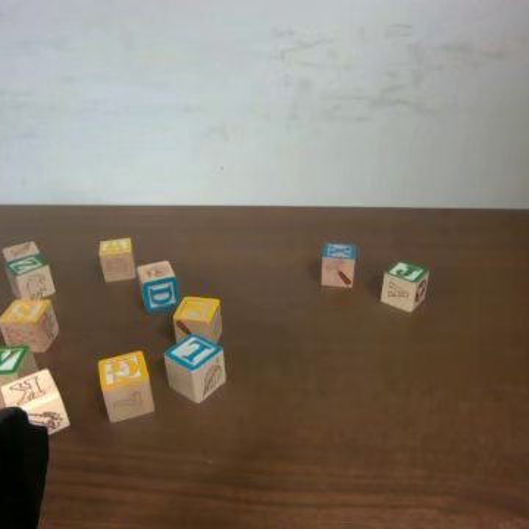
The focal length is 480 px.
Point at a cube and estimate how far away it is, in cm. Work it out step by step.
Position in the image: (125, 375)
Opposite edges: (118, 355), (133, 417)
Apparent size = √((133 - 118)² + (417 - 355)²) = 64 px
Actual size ≈ 4.2 cm
Distance from the camera = focal length · actual size / apparent size = 480 · 4.2 / 64 = 31.5 cm
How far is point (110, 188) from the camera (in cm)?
63.9
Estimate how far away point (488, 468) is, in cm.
28.4
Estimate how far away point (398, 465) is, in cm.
28.6
